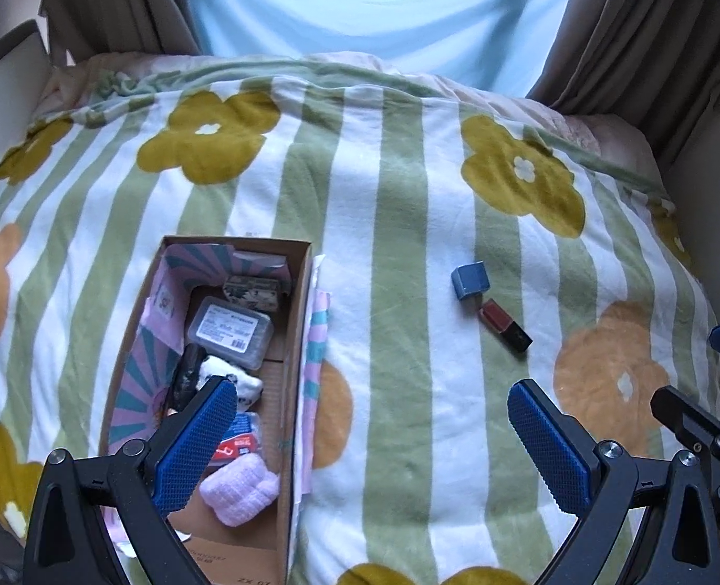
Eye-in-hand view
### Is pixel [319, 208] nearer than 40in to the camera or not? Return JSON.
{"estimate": true}

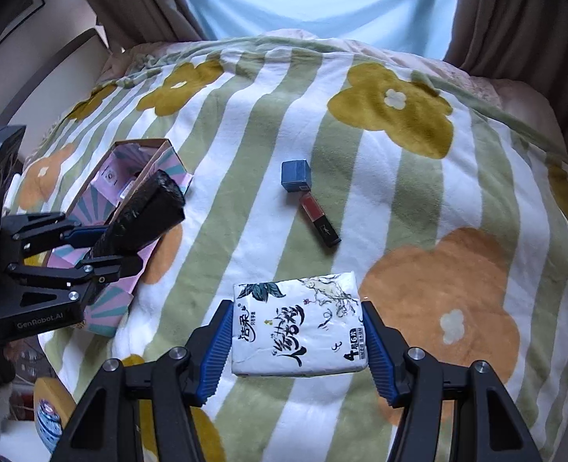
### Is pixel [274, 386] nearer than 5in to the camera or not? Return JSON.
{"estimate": false}

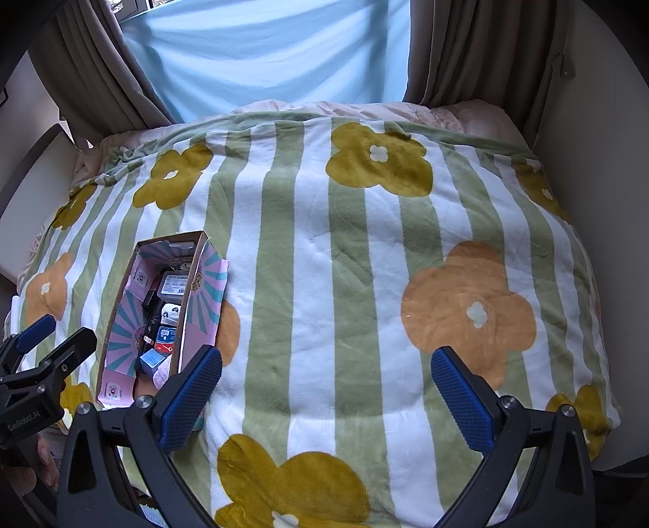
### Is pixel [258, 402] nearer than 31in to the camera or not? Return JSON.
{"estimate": true}

